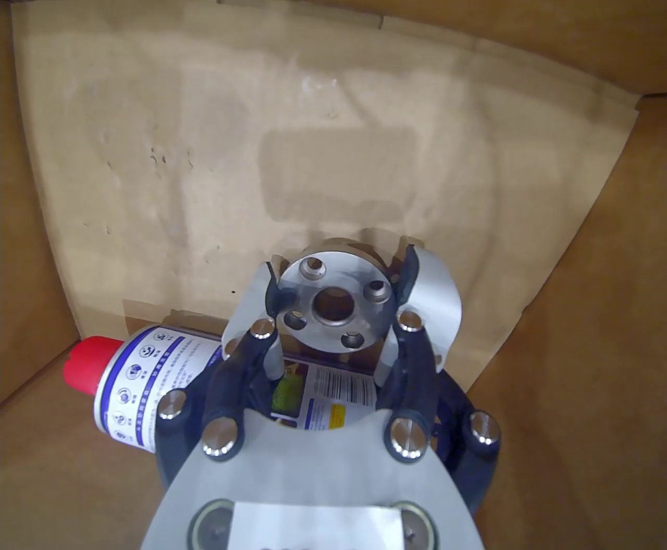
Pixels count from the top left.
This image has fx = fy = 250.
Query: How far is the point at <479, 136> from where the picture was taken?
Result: ~97 millimetres
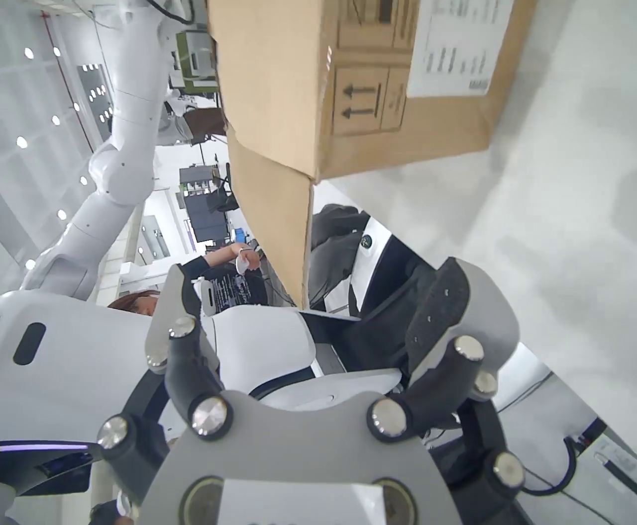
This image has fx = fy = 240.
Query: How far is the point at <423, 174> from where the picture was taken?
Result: ~256 millimetres
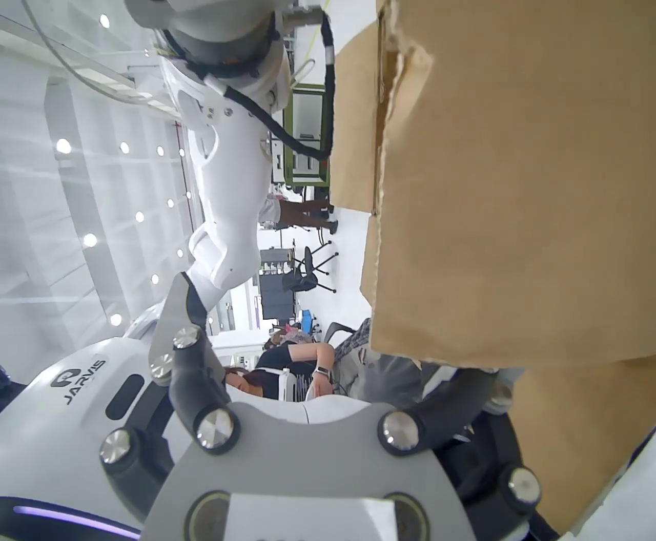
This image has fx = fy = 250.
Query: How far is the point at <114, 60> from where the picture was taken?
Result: ~3659 millimetres
